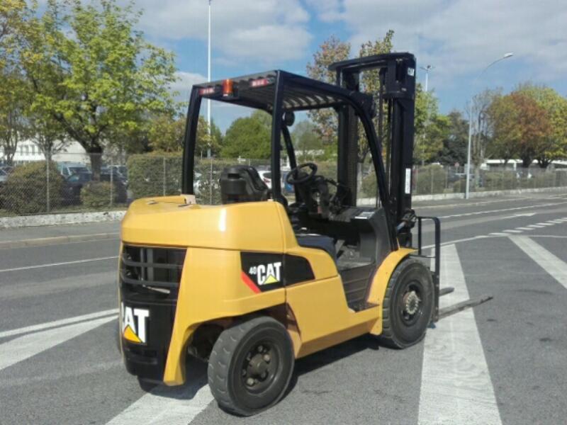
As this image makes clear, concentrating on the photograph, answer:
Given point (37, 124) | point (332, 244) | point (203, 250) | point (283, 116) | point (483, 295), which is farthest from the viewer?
point (37, 124)

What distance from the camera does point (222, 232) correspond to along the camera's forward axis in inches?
138

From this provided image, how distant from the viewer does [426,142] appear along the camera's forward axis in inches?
2031

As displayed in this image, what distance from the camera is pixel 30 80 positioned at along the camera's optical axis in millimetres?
19094

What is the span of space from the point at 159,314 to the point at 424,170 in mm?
30955

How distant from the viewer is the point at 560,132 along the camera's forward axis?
54125 millimetres

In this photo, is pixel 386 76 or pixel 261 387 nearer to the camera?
pixel 261 387

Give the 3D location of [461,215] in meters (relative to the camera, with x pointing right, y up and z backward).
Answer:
(7.21, -0.13, -21.38)

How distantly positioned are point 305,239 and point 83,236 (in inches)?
446

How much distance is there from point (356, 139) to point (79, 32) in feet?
56.1

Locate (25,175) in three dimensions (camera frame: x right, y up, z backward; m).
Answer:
(-7.60, 1.10, -15.59)

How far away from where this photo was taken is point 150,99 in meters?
20.2

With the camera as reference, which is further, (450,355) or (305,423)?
(450,355)

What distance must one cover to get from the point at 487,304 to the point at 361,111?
3.62 meters

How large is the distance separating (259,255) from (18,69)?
706 inches

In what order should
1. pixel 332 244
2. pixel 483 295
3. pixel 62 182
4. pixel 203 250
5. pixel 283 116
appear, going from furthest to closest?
1. pixel 62 182
2. pixel 483 295
3. pixel 283 116
4. pixel 332 244
5. pixel 203 250

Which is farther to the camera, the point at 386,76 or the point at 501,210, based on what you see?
the point at 501,210

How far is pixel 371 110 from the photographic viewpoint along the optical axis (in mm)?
4746

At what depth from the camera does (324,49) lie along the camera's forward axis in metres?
28.3

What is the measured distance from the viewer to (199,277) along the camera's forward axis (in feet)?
11.6

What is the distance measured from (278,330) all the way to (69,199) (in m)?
14.9

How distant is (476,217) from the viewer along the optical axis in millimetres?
20297

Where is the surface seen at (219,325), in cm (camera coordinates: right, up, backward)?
(-47, -82, -385)
